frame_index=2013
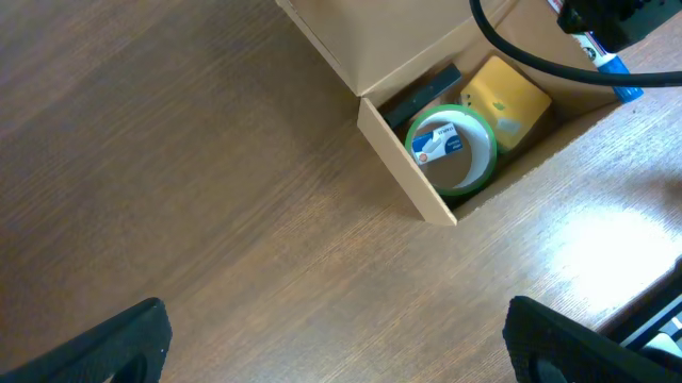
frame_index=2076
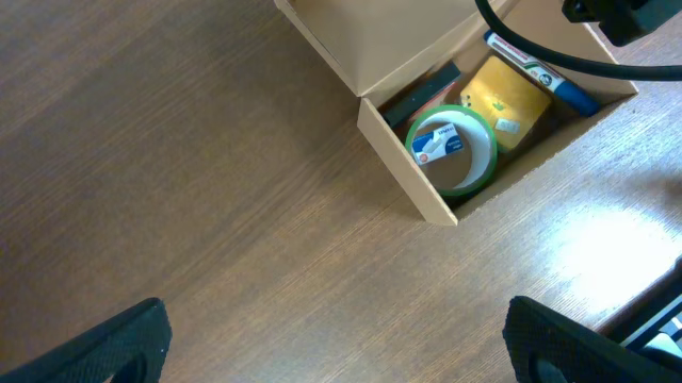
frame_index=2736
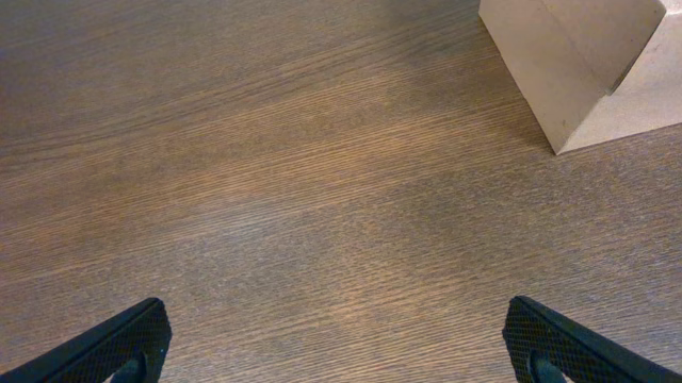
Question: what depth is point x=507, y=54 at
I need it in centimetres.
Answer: 23.8 cm

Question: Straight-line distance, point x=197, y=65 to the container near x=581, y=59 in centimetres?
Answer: 28.1 cm

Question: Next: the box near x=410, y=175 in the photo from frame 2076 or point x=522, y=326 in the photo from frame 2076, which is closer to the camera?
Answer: point x=522, y=326 in the photo from frame 2076

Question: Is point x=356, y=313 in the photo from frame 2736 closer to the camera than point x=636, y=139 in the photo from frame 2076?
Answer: yes

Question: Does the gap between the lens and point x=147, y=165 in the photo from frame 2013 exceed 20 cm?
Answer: yes

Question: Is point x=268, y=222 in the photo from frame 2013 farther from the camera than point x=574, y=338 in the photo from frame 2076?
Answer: yes

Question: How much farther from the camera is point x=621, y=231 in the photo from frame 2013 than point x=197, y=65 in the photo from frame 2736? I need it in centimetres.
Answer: 7.9 cm

